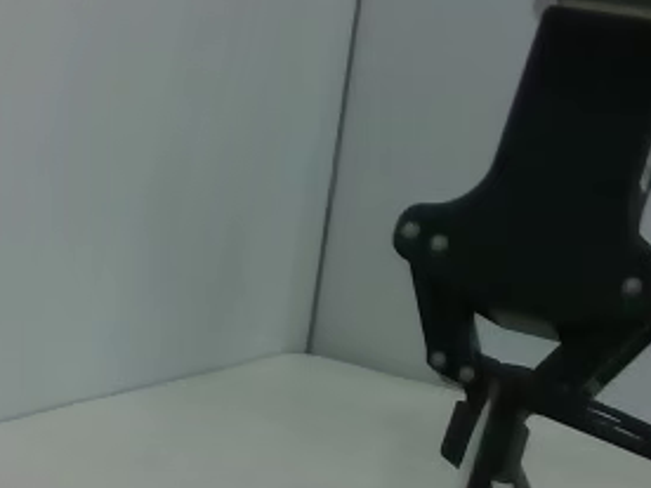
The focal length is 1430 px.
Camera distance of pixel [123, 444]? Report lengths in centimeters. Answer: Approximately 70.0 centimeters.
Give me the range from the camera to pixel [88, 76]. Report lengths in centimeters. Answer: Approximately 70.4 centimeters.
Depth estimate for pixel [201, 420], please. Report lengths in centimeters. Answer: Approximately 76.7 centimeters.
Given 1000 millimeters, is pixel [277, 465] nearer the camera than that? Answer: Yep.
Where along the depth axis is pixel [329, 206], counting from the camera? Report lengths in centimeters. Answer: Approximately 96.8 centimeters.
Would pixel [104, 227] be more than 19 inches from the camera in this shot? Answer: Yep.
